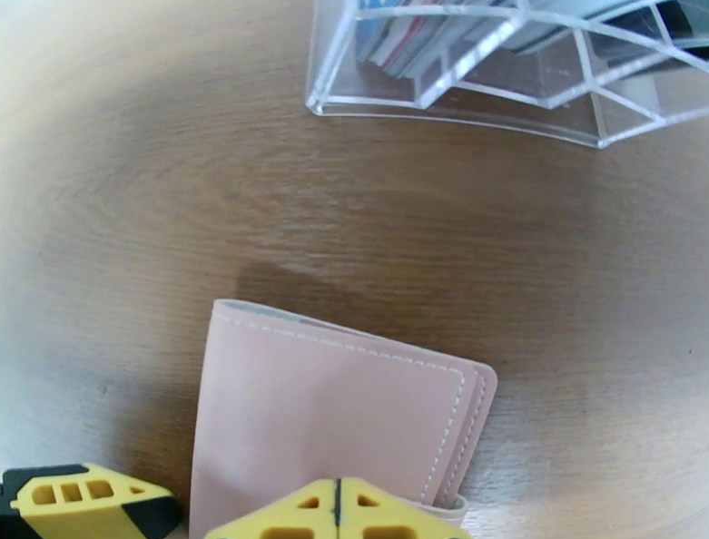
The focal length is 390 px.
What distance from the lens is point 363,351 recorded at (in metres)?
0.098

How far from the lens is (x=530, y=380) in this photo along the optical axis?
0.102 m

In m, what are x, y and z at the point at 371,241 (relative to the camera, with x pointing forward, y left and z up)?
(0.108, -0.005, 0.008)

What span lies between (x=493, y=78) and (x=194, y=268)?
0.111m

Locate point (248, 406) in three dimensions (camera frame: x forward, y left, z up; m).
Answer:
(0.099, 0.030, -0.038)

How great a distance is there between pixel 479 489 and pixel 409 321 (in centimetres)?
6.1

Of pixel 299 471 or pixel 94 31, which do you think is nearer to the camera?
pixel 299 471

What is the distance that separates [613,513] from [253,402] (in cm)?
14.2

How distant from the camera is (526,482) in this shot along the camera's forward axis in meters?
0.101

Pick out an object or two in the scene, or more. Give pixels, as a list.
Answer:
- clear rack [447,106]

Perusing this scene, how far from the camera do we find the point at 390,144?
0.351 ft

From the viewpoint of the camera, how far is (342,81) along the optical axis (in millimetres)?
105

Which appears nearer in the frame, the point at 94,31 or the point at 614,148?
the point at 614,148

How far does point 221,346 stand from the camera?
100 millimetres

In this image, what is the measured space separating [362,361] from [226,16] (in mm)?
132

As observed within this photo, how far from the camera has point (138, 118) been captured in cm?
11.7

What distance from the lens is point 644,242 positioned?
98mm
